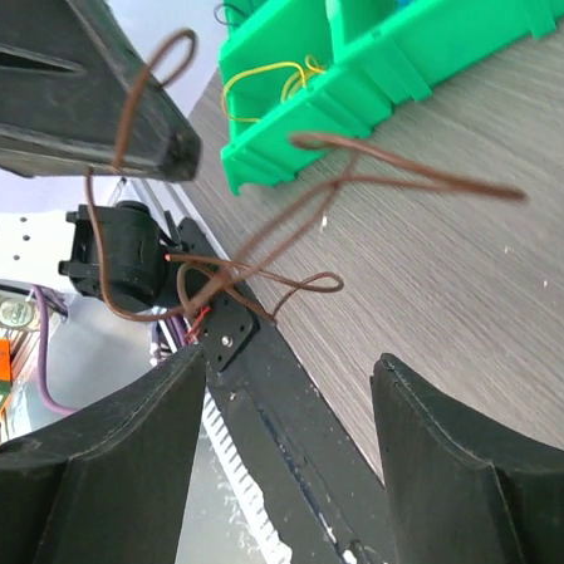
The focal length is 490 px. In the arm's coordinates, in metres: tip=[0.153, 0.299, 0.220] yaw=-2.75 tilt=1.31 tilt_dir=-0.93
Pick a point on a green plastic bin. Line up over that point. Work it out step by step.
Green plastic bin: at (385, 53)
Spot straight below the gripper: (523, 417)
Gap right in the image: about -0.031 m
Gap up in the image: about 0.242 m
Image right, in the arm's axes = (cos(yaw), sin(yaw)) = (cos(-2.75), sin(-2.75)) = (-0.924, -0.382)
Image up, in the arm's axes = (-sin(yaw), cos(yaw)) = (0.382, -0.924)
Move = gap right * image right + gap up * image up = -0.031 * (-0.924, -0.382) + 0.242 * (0.382, -0.924) = (0.121, -0.212) m
Goal = tip + move = (0.153, 0.299) + (0.121, -0.212) = (0.274, 0.087) m
Distance to move = sqrt(0.121^2 + (-0.212)^2) = 0.244 m
Lined up already (within 0.02 m)? 0.244 >= 0.02, so no
